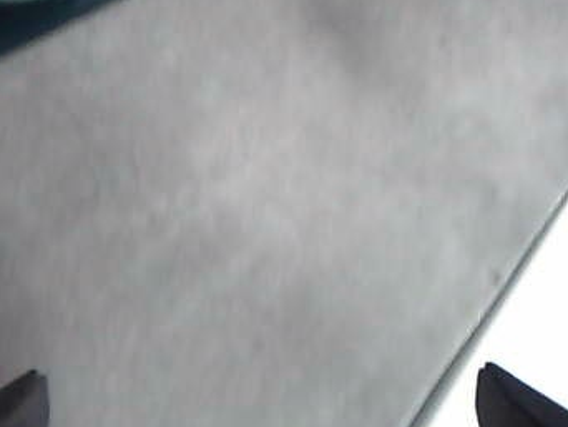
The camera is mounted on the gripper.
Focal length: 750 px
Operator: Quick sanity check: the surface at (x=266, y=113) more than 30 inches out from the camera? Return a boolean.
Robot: false
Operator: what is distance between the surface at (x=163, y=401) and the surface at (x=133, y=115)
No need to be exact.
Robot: 14 centimeters
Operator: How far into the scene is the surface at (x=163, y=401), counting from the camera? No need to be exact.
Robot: 32 centimeters
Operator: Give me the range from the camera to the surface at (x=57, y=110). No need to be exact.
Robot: 35 centimeters
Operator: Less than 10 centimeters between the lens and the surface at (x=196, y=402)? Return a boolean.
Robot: false
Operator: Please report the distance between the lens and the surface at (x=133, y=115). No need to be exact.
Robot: 37 centimeters
